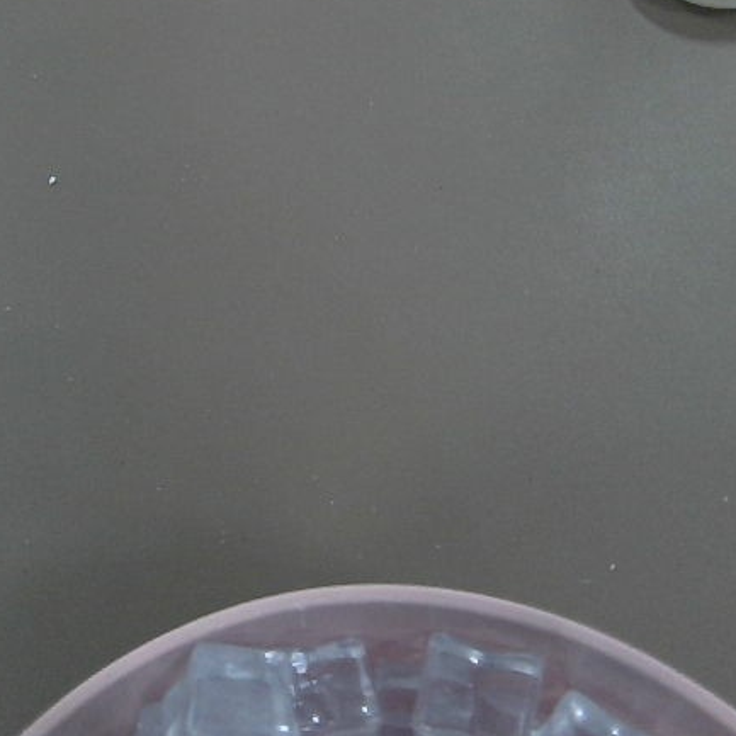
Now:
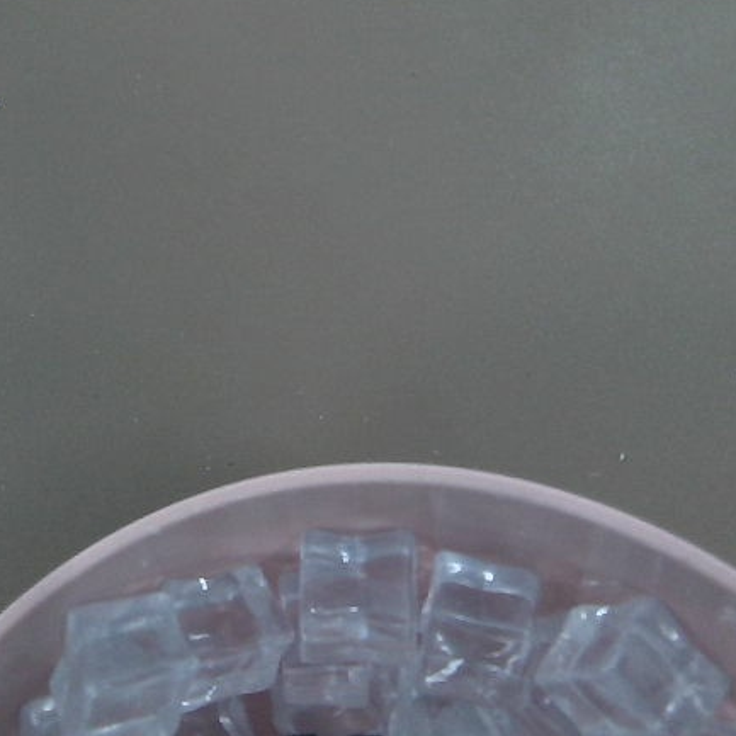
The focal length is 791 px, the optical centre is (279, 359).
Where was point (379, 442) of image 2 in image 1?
[386, 531]
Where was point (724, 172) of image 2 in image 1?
[724, 305]
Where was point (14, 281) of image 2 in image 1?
[55, 346]
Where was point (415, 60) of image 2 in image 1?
[444, 174]
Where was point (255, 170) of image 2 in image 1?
[289, 263]
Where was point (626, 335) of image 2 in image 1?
[623, 451]
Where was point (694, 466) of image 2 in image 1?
[679, 581]
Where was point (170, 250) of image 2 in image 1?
[204, 330]
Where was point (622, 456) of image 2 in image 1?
[613, 565]
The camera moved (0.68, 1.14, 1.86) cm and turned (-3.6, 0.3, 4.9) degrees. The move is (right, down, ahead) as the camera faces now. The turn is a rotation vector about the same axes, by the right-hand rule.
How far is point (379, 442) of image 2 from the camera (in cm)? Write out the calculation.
Match in image 1: (386, 531)
Lens distortion: small
With the camera's turn undone = (386, 531) rotated by (3.6, -0.3, -4.9) degrees = (393, 470)
Disparity in y = 470 - 442 = 28 px
Pixels from centre = 470 - 359 = 111 px
Depth = (focal length · move down - pixels from centre · move ahead) / disparity = (791 · 1.14 - 111 · 1.86) / 28 = (901.74 - 206.46) / 28 = 695.28 / 28 = 24.8 cm
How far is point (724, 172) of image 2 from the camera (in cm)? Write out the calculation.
Match in image 1: (724, 305)
Lens distortion: small
With the camera's turn undone = (724, 305) rotated by (3.6, -0.3, -4.9) degrees = (714, 217)
Disparity in y = 217 - 172 = 45 px
Pixels from centre = 217 - 359 = -142 px
Depth = (focal length · move down - pixels from centre · move ahead) / disparity = (791 · 1.14 - (-142) · 1.86) / 45 = (901.74 - (-264.12)) / 45 = 1165.86 / 45 = 25.9 cm
